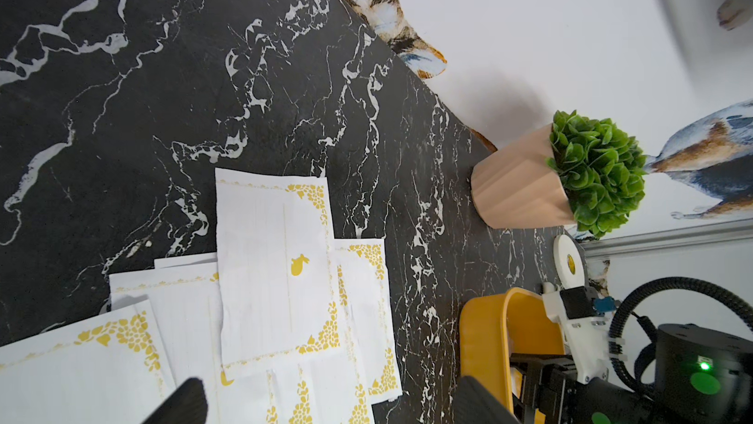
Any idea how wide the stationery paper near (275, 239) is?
9.3 cm.
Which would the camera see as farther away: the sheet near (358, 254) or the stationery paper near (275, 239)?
The sheet.
